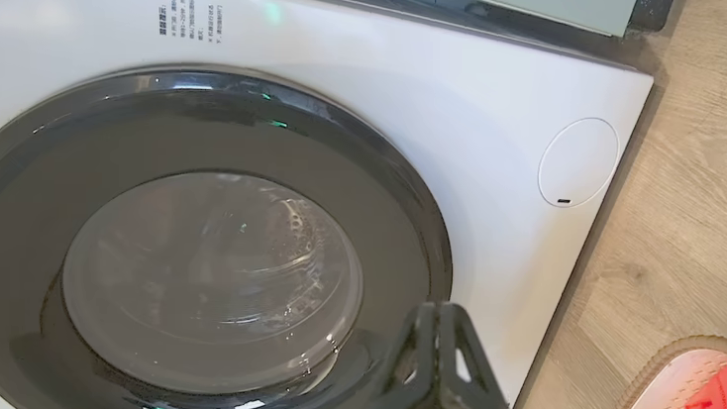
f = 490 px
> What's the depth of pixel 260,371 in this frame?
About 0.630 m from the camera.
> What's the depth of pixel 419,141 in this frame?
About 0.514 m from the camera.
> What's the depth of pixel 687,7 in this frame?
About 0.537 m from the camera.
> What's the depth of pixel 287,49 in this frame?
About 0.454 m from the camera.
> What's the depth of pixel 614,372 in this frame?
About 0.590 m from the camera.
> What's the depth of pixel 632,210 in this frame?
About 0.586 m from the camera.
